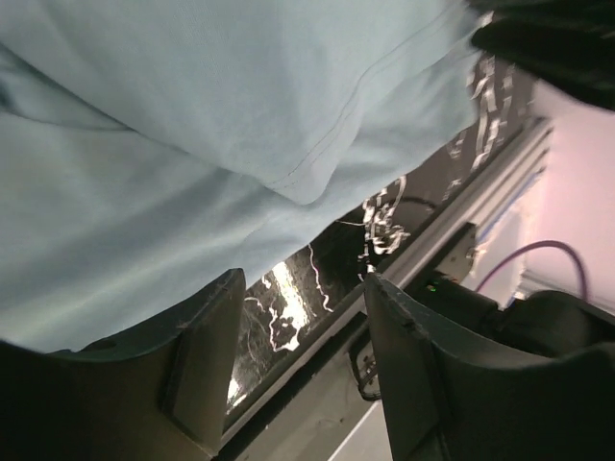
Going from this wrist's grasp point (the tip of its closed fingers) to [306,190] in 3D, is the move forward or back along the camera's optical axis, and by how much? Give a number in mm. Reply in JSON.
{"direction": "forward", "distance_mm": 43}

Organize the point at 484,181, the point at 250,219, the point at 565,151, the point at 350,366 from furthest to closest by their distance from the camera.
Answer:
1. the point at 565,151
2. the point at 484,181
3. the point at 350,366
4. the point at 250,219

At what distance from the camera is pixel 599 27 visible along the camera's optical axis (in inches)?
6.30

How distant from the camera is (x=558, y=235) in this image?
0.570 meters

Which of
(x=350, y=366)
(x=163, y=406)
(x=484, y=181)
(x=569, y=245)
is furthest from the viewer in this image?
(x=569, y=245)

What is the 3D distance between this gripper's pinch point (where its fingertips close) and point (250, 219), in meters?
0.049

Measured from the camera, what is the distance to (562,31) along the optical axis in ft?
0.640

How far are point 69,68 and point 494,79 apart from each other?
33.6 cm

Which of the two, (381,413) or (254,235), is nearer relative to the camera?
(254,235)

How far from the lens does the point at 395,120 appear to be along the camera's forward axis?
9.34 inches

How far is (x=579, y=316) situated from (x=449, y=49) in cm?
21.5

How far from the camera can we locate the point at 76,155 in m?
0.122

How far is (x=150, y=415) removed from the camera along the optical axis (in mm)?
66

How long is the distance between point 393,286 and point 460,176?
261mm

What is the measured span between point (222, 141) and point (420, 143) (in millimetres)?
152

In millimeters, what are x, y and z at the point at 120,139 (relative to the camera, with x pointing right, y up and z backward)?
(-65, 32, -128)

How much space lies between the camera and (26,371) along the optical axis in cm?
4.1

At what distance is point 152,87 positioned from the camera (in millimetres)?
128

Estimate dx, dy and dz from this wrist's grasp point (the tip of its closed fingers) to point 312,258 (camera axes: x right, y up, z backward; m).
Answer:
(0.004, 0.003, -0.091)

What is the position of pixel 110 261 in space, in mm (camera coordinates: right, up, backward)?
(-77, -11, -144)

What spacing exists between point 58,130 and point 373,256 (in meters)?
0.222

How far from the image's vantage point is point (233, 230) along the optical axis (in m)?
0.178

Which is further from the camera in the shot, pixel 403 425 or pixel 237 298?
pixel 237 298

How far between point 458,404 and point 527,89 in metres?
0.428

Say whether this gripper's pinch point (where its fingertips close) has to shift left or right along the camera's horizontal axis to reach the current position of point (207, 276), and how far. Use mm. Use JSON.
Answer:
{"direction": "left", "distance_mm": 46}

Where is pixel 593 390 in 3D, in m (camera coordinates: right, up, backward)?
(0.028, -0.015, -0.036)

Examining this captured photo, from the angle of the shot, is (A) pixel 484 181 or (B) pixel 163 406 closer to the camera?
(B) pixel 163 406
